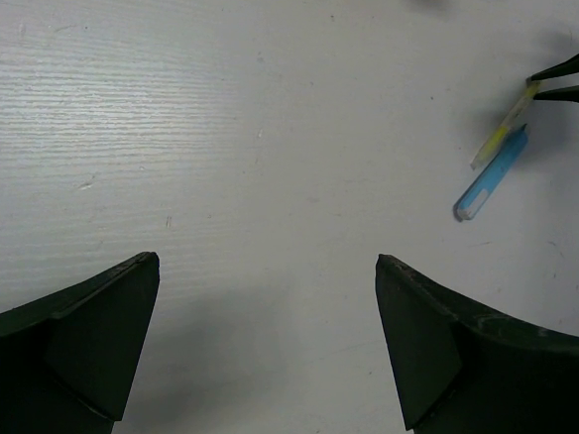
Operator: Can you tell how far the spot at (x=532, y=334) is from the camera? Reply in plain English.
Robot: From where the picture was taken, the spot at (x=532, y=334) is about 3.0 in away.
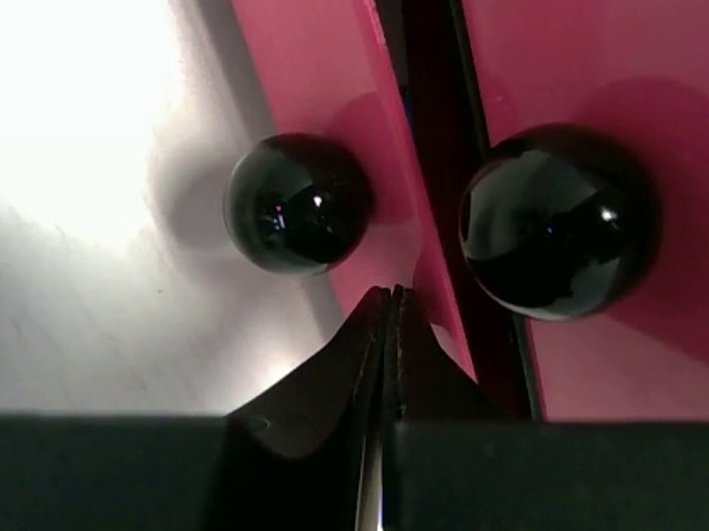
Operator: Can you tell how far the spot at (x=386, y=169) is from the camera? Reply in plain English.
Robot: From where the picture was taken, the spot at (x=386, y=169) is about 5.1 in away.
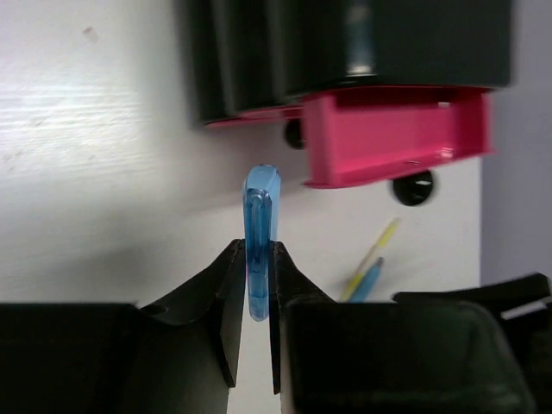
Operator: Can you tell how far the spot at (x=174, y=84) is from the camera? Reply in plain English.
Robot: From where the picture was taken, the spot at (x=174, y=84) is about 11.2 in away.
